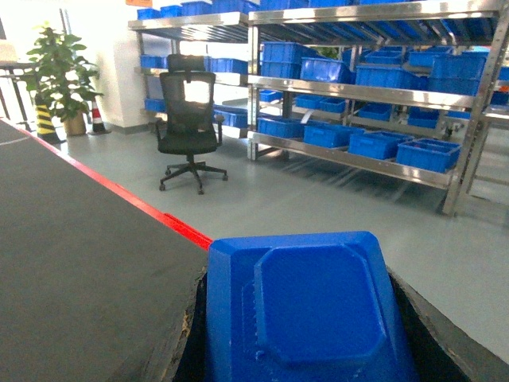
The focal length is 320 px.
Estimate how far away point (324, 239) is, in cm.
8.1
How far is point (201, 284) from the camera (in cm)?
7.9
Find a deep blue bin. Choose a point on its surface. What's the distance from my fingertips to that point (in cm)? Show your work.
Where the fingertips would meet: pixel (289, 270), depth ~ 10.0 cm
Deep blue bin: pixel (303, 305), depth ~ 7.0 cm
Ahead = object depth - fingertip depth = 7.0 - 10.0 = -3.0 cm
Right of the fingertips ~ 0.0 cm
Down from the fingertips ~ 0.1 cm
Distance = sqrt(ahead**2 + right**2 + down**2) = sqrt((-3.0)**2 + 0.0**2 + 0.1**2) = 3.0 cm
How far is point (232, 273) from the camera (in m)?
0.074
